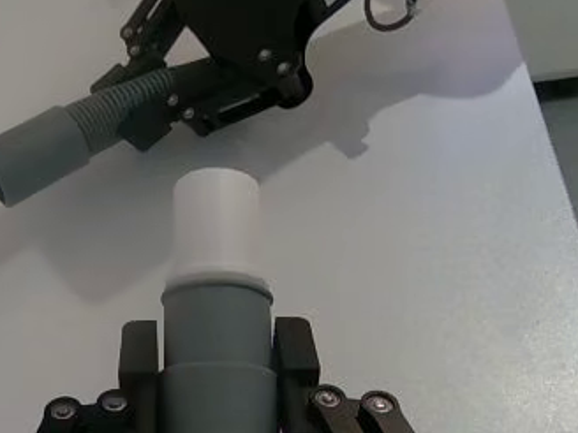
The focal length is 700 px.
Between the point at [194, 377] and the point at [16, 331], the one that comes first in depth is the point at [194, 377].
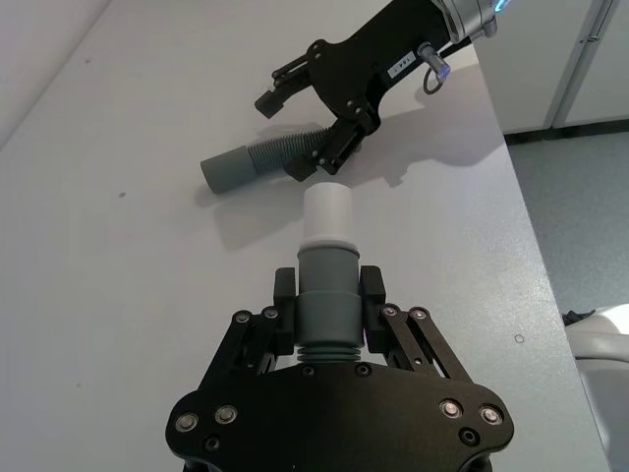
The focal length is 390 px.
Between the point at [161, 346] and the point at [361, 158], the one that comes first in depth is the point at [161, 346].
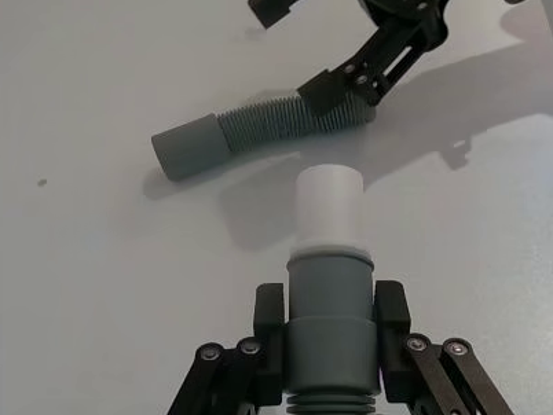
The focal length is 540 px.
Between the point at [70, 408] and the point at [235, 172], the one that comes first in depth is the point at [70, 408].
